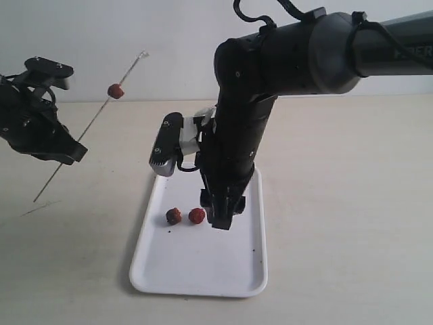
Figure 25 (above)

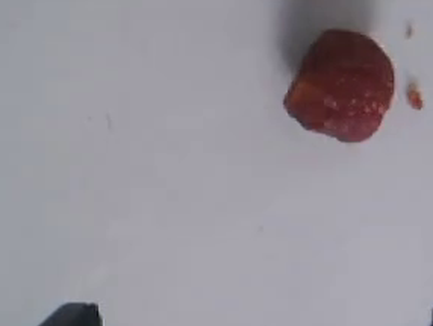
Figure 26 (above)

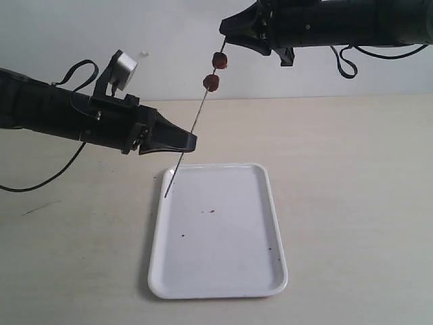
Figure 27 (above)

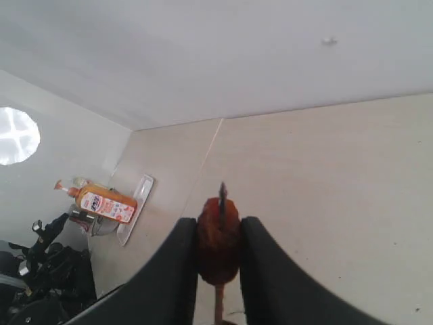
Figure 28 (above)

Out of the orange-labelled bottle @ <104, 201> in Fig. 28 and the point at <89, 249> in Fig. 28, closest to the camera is the orange-labelled bottle @ <104, 201> in Fig. 28.
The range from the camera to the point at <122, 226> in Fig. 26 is 20.1 centimeters.
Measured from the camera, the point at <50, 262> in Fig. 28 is 146.1 centimeters away.
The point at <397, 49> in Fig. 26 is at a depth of 19.6 centimeters.
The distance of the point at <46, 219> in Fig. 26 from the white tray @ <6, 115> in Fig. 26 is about 2.9 centimeters.
